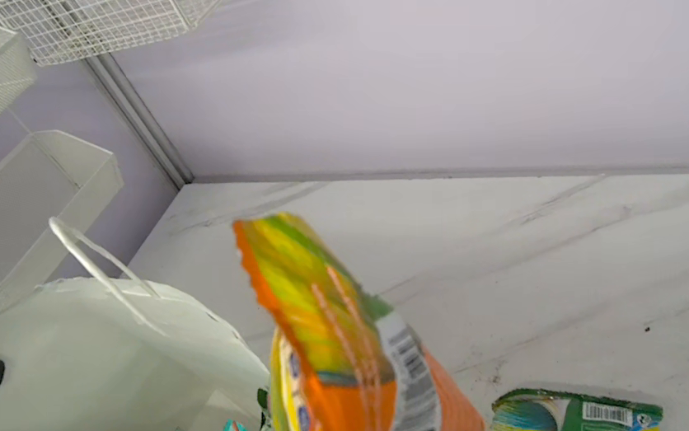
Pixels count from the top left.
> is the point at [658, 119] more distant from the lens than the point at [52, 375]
Yes
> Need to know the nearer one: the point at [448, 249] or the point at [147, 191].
The point at [448, 249]
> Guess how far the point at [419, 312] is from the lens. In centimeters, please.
61.3 cm
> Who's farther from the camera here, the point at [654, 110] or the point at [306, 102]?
The point at [306, 102]
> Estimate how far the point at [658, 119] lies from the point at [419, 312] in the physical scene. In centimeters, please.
32.7 cm
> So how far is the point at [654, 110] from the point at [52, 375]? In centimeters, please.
61.0 cm
